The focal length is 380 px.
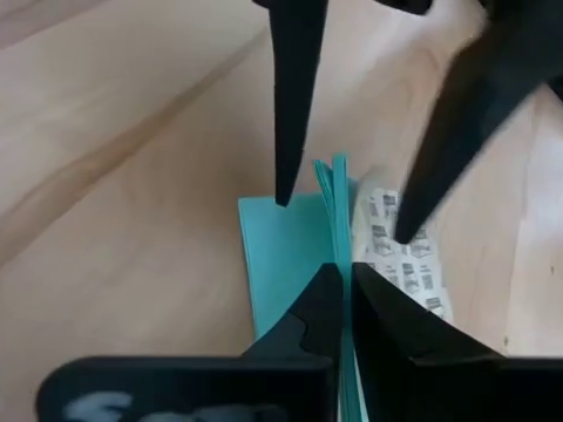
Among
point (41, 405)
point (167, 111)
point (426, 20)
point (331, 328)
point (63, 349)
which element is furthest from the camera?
point (426, 20)

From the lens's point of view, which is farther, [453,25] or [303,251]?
[453,25]

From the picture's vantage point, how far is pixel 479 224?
212mm

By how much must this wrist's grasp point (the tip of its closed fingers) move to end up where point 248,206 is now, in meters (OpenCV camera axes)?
(-0.029, -0.020, 0.031)

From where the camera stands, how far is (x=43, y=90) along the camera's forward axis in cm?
12.1

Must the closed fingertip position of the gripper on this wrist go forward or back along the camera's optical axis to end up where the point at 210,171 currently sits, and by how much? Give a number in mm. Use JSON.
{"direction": "forward", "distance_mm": 30}

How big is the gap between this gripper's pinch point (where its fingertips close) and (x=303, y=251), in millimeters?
34

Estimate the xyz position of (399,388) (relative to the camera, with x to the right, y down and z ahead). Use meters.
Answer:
(0.019, 0.029, 0.061)

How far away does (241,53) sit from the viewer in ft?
0.549

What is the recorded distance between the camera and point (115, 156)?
124 mm

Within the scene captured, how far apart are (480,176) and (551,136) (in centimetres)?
14.5

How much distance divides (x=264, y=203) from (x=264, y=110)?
4.4 cm

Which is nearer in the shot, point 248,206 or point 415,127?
point 248,206

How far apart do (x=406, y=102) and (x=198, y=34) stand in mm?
124

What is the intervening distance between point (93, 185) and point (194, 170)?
3.3cm

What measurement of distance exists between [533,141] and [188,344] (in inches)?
12.06

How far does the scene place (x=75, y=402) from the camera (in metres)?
0.037

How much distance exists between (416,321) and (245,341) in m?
0.069

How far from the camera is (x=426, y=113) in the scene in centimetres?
22.6

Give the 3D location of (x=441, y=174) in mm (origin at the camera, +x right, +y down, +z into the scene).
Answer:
(45, -10, 104)

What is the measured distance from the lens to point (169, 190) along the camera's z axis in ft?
0.422

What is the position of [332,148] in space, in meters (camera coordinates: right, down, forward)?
(0.024, -0.029, 0.175)

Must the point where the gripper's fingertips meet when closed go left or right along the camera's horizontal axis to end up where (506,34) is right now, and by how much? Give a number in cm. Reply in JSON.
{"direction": "right", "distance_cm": 4.0}

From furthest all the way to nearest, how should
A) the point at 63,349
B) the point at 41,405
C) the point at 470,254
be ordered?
the point at 470,254, the point at 63,349, the point at 41,405

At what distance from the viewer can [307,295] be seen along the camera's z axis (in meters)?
0.082

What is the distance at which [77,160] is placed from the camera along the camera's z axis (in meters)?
0.118

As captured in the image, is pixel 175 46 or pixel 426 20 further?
pixel 426 20
